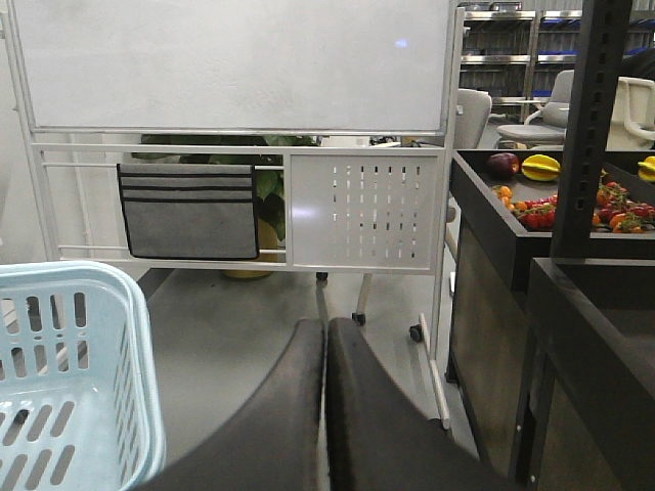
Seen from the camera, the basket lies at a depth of 42.1 centimeters.
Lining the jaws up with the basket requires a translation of 19.6 centimeters left and 23.1 centimeters down.
